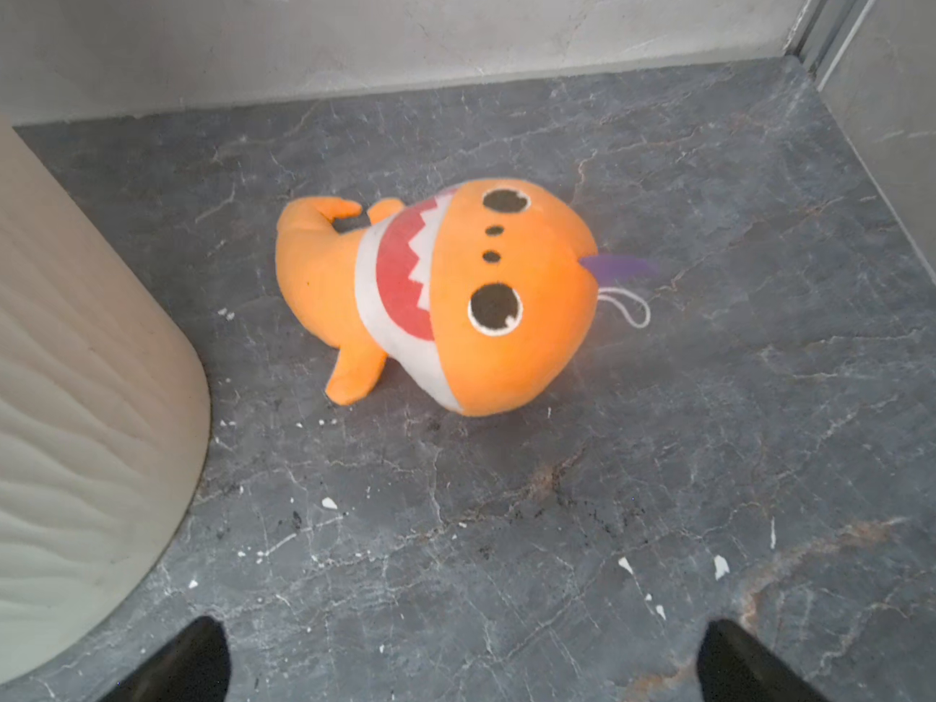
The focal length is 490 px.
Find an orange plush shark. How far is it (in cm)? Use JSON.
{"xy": [461, 287], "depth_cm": 21.8}
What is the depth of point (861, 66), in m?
0.42
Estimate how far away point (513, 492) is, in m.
0.27
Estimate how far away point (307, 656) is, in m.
0.24
